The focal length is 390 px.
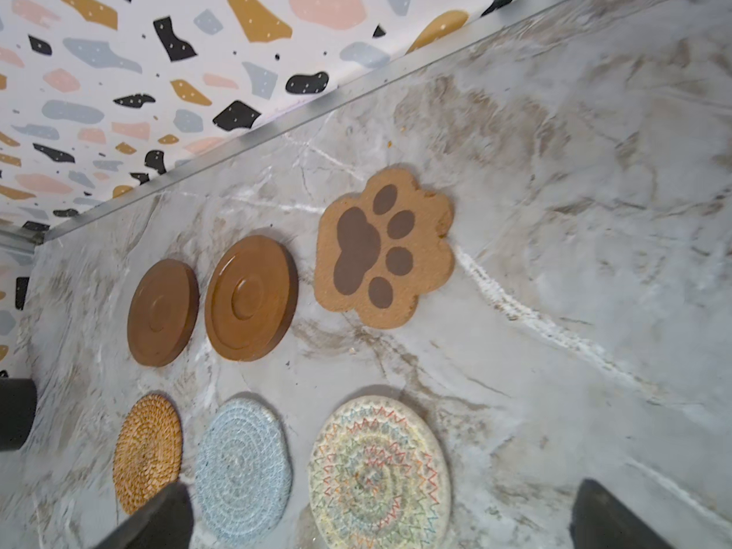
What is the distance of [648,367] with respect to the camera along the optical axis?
199 mm

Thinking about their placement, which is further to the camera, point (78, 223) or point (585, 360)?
point (78, 223)

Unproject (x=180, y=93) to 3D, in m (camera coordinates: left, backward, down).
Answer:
(0.193, -0.420, -0.177)

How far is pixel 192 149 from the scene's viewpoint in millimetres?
504

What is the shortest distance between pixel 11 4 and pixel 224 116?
17.9cm

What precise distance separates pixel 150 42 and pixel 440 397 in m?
0.381

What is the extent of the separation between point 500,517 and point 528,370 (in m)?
0.080

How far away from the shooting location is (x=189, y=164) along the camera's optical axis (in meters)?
0.512

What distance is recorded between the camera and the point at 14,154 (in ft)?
1.682

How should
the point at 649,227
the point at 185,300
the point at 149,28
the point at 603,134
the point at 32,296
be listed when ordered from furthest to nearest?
the point at 32,296 → the point at 185,300 → the point at 149,28 → the point at 603,134 → the point at 649,227

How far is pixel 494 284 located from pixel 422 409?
0.091 meters

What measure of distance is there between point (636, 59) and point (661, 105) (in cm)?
3.5

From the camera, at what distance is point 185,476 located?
0.367 metres

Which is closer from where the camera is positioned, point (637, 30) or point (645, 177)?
point (645, 177)

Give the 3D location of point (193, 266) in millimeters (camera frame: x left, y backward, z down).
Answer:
(186, -434, -7)

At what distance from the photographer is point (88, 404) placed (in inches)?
19.07

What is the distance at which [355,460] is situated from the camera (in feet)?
0.889

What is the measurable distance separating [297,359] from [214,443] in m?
0.105

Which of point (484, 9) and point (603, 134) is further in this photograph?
point (484, 9)

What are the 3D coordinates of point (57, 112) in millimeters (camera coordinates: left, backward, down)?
(337, -446, -166)

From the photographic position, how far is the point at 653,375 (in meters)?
0.197

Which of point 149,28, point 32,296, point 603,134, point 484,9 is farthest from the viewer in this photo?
point 32,296

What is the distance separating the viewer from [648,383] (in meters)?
0.198
